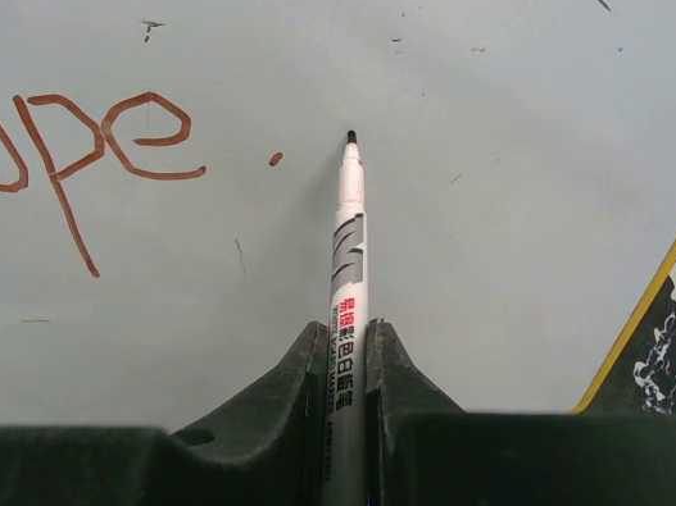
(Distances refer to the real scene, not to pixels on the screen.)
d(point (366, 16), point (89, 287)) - 0.150 metres
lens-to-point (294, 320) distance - 0.250 metres
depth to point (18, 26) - 0.164 metres
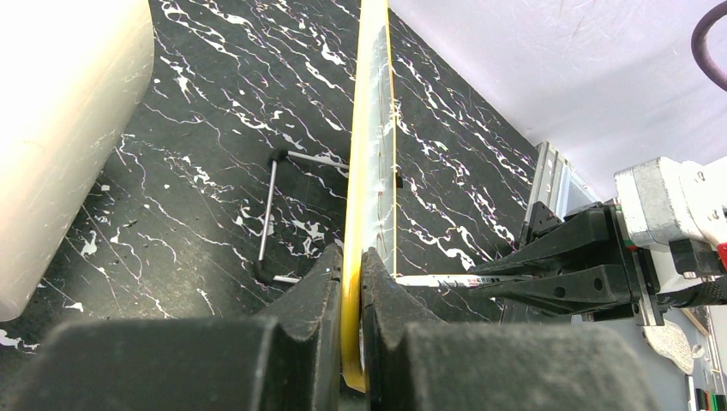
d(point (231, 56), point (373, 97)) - 0.359 metres
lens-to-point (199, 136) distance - 0.386 metres
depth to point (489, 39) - 0.687 metres
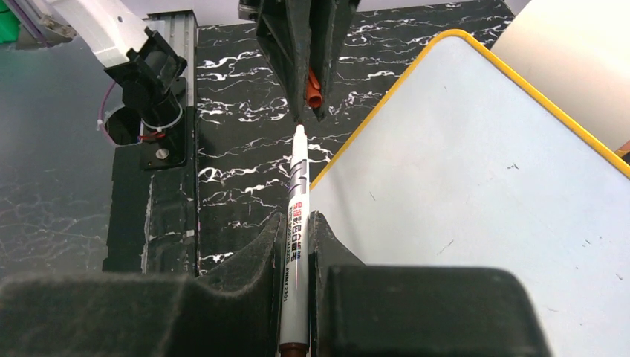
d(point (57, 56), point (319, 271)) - 0.802 metres
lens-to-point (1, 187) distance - 0.480 metres
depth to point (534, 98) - 0.245 metres
